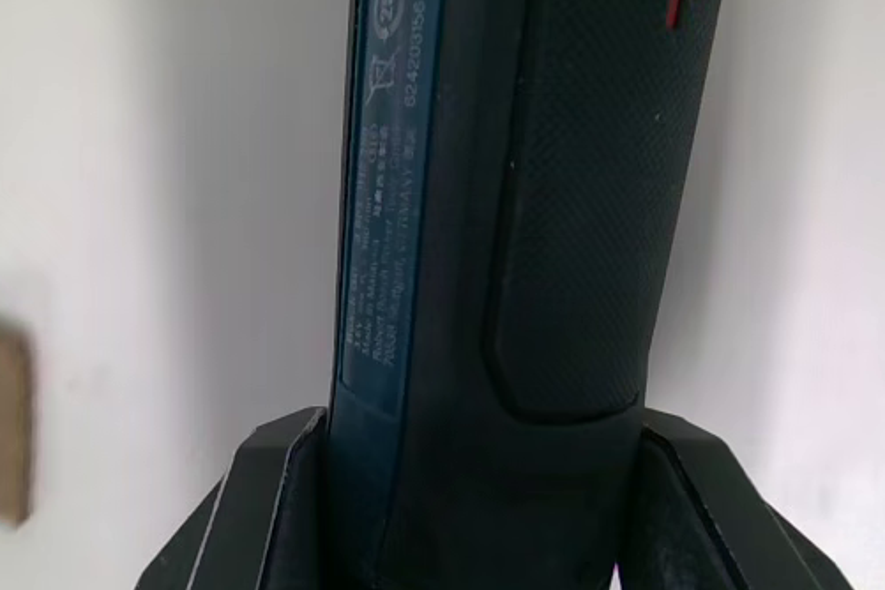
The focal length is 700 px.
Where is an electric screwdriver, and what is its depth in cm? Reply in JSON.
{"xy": [523, 99], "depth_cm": 6.1}
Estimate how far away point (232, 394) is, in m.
0.128
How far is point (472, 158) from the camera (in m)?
0.063
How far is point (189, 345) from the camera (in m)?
0.127
